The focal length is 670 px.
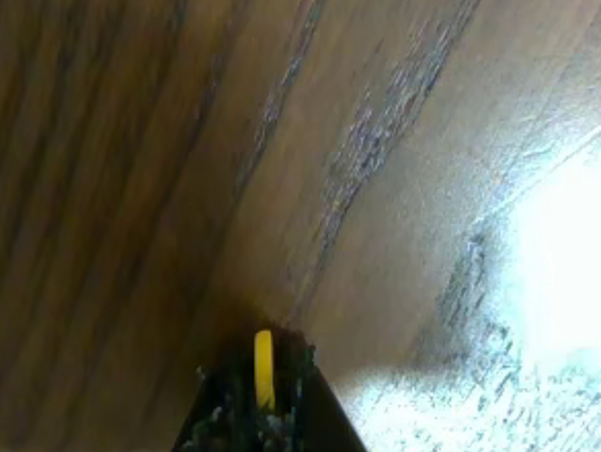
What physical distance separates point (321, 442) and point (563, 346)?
1.74 inches

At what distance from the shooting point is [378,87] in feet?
0.28

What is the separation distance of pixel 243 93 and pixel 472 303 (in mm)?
44

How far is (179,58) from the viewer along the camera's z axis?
0.08 m

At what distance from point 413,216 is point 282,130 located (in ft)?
0.07

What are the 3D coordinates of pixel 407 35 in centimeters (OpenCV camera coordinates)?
(1.3, -2.4, 8.4)

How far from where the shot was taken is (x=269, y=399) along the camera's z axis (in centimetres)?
8.9

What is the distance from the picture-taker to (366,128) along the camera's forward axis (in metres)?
0.09

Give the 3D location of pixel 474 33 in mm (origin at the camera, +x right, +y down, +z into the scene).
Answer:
(22, -24, 84)

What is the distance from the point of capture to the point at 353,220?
0.09 meters

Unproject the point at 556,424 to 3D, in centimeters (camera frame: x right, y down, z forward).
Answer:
(3.8, 2.9, 10.4)

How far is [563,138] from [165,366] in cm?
6.3

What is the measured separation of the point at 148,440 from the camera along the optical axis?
101mm

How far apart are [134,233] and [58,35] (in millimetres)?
28

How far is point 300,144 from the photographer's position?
8.7 cm

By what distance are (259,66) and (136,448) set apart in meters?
0.06

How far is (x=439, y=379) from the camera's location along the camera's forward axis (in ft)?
0.33

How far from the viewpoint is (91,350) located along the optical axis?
95 millimetres
